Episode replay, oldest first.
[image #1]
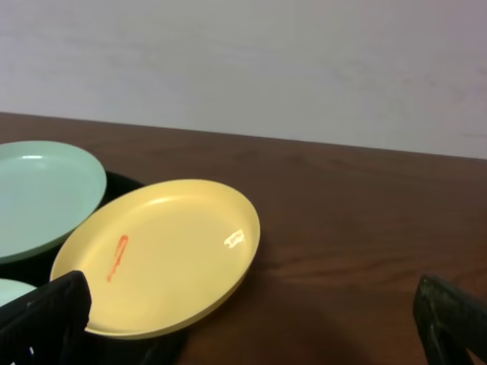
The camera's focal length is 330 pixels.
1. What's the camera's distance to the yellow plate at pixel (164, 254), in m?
About 0.320 metres
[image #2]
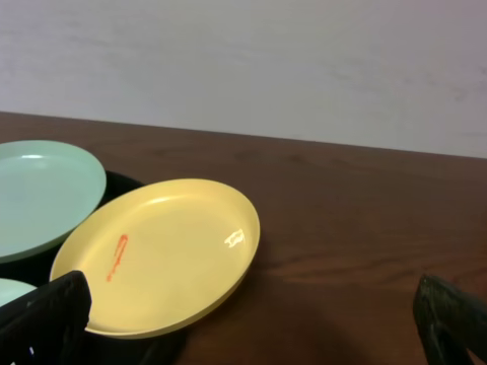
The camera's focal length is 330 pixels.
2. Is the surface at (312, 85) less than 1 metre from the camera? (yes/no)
Yes
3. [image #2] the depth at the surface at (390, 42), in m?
About 0.512 metres
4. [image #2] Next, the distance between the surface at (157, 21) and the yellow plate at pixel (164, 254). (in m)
About 0.374 metres
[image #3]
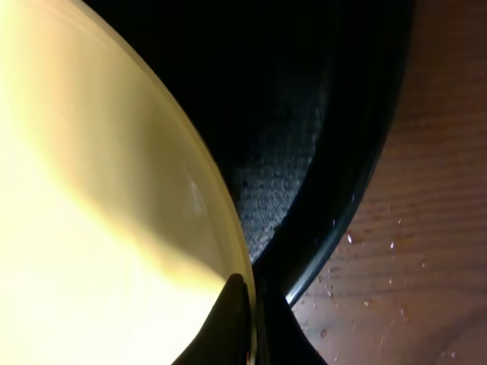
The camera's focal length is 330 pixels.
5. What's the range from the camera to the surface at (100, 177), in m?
About 0.105 metres
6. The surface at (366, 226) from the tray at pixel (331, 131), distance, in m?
About 0.045 metres
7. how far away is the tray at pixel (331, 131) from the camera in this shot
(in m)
About 0.121 metres
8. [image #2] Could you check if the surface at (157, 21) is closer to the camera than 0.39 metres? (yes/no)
No
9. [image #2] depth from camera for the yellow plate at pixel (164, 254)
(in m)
About 0.319 metres
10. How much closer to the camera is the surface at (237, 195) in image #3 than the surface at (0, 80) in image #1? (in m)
0.435 metres
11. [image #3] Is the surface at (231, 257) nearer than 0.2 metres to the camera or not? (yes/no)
Yes
